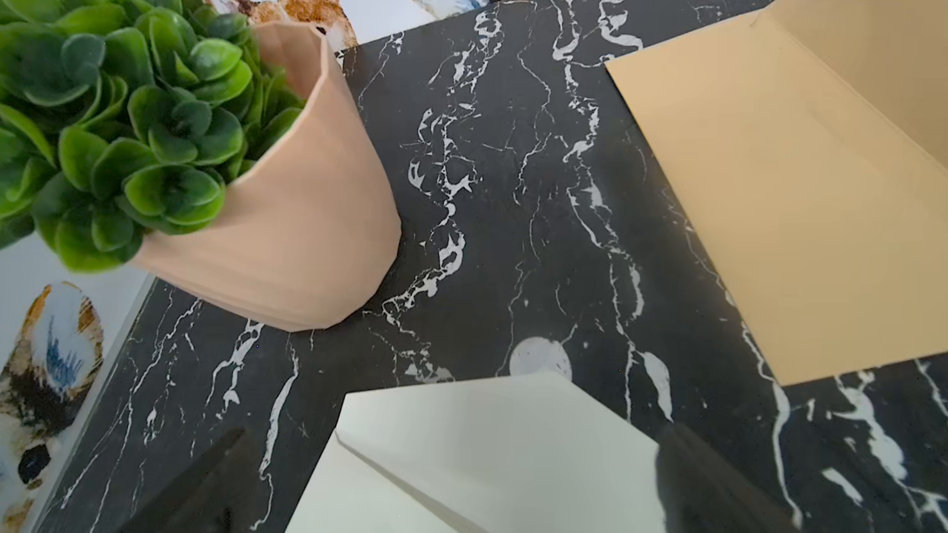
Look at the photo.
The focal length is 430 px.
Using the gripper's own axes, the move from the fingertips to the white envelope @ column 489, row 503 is 12 mm right, 95 mm down and 44 mm forward.
